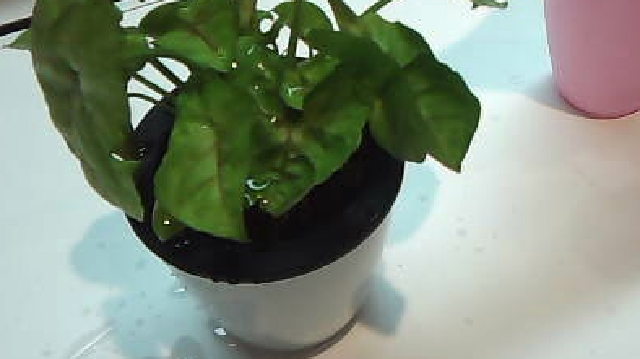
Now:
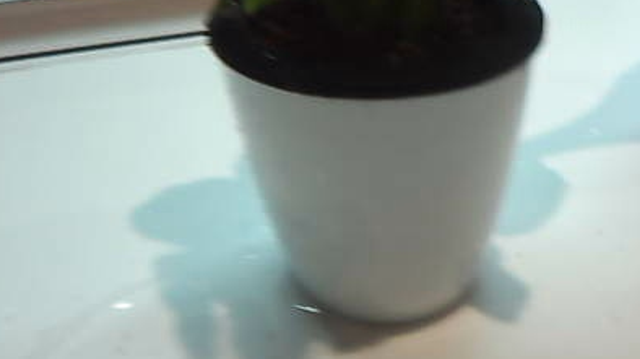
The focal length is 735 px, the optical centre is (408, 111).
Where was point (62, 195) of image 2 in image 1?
[1, 239]
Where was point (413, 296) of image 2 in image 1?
[317, 337]
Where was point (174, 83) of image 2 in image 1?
hidden
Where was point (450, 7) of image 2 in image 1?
hidden
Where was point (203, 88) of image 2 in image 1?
hidden
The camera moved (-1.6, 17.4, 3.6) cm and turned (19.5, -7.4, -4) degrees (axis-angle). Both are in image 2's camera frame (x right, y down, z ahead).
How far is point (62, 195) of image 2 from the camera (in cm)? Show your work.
In image 1: (1, 239)
Lens distortion: small
Corrected for the turn = (1, 239) rotated by (-19.5, 7.4, 4) degrees = (62, 477)
Shift in y = 477 - 195 = 282 px
Pixels from centre = 477 - 111 = 366 px
Depth = (focal length · move down - pixels from centre · move ahead) / shift = (735 · 17.4 - 366 · 3.6) / 282 = (12789 - 1317.6) / 282 = 11471.4 / 282 = 40.7 cm
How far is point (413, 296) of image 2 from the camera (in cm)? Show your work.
In image 1: (317, 337)
Lens distortion: small
Corrected for the turn = (317, 337) rotated by (-19.5, 7.4, 4) degrees = (377, 647)
Shift in y = 647 - 296 = 351 px
Pixels from centre = 647 - 111 = 536 px
Depth = (focal length · move down - pixels from centre · move ahead) / shift = (735 · 17.4 - 536 · 3.6) / 351 = (12789 - 1929.6) / 351 = 10859.4 / 351 = 30.9 cm
